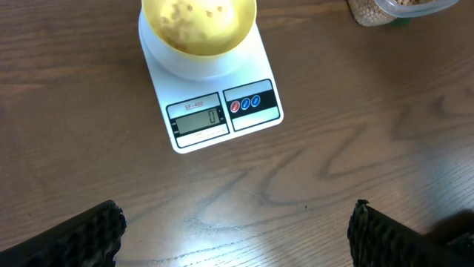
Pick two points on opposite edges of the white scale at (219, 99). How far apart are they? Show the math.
Actual size ≈ 15.0 cm
Opposite edges: (154, 85), (264, 51)
Size in the image = √((264 - 154)² + (85 - 51)²) = 115 px
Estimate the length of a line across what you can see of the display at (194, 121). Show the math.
Actual size ≈ 5.2 cm
Opposite edges: (178, 126), (217, 115)
Size in the image = √((217 - 178)² + (126 - 115)²) = 41 px
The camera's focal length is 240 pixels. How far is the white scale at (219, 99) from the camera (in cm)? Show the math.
Distance = focal length × actual size / size in the image = 240 × 15.0 / 115 = 31.3 cm
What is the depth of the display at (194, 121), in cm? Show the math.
Distance = focal length × actual size / size in the image = 240 × 5.2 / 41 = 30.4 cm
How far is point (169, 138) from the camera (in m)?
0.311
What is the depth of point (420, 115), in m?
0.390
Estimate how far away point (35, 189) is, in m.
0.277
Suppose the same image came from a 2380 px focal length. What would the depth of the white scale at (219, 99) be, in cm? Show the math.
Distance = focal length × actual size / size in the image = 2380 × 15.0 / 115 = 310.4 cm
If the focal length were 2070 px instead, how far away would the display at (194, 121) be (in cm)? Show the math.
Distance = focal length × actual size / size in the image = 2070 × 5.2 / 41 = 262.5 cm
